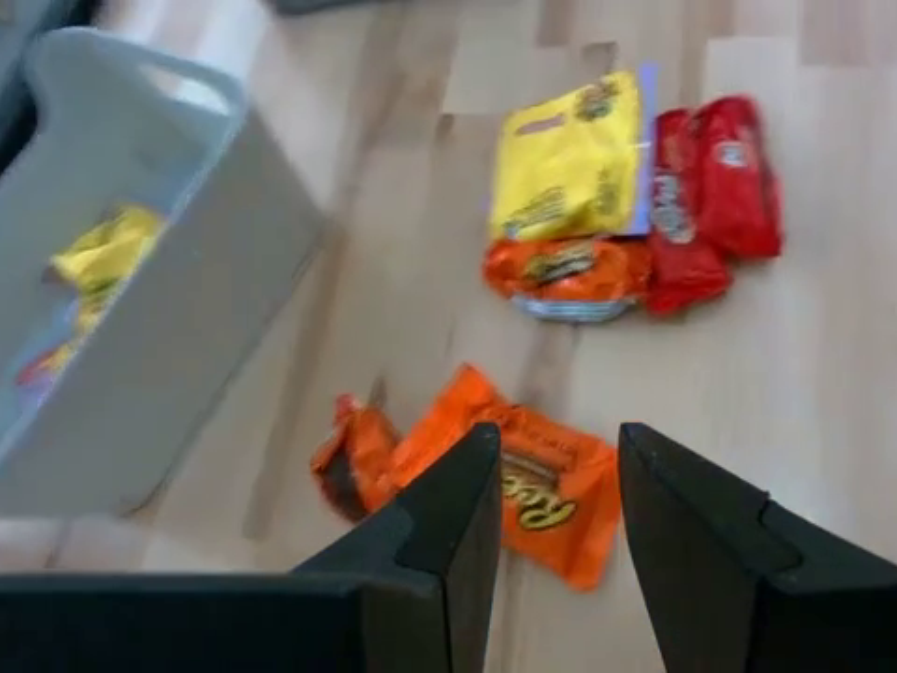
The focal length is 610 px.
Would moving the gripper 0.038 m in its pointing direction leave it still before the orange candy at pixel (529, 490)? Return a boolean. true
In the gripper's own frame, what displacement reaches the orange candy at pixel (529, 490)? left by 0.002 m; down by 0.069 m; forward by 0.091 m
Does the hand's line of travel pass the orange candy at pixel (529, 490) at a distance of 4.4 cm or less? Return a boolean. false
